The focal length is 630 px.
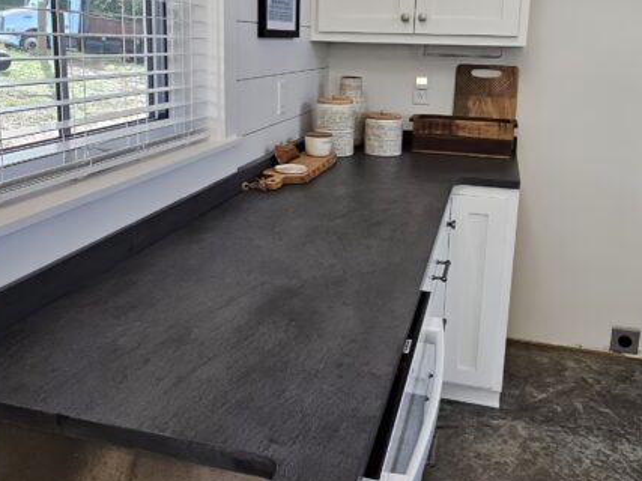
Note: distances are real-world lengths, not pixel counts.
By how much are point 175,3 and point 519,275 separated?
205cm

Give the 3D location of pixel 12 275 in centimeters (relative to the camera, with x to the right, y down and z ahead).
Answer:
(-53, 5, 108)

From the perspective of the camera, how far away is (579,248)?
2831 millimetres

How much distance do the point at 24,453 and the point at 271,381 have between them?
13.6 inches

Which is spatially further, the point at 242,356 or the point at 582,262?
the point at 582,262

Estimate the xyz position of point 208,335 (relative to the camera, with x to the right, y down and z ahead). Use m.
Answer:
(-0.19, 0.15, 1.06)

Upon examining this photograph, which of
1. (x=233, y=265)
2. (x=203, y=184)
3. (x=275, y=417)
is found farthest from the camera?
(x=203, y=184)

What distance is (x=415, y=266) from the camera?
138cm

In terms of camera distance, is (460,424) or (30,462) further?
(460,424)

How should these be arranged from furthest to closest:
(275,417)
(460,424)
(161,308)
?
(460,424), (161,308), (275,417)

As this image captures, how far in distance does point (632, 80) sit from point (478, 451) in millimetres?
1610

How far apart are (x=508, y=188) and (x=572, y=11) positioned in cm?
93

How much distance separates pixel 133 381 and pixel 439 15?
77.6 inches

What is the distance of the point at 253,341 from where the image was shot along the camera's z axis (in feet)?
3.41

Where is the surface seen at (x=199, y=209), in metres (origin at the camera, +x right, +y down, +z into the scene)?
(-0.33, -0.09, 1.68)

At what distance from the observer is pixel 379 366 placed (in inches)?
38.4

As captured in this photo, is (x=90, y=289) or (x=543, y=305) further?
(x=543, y=305)

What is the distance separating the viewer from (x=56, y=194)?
3.69 ft

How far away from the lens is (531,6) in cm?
258

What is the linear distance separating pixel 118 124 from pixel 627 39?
7.05 ft

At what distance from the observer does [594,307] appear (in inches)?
114

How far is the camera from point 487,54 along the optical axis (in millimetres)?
2635

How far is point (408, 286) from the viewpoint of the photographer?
50.1 inches
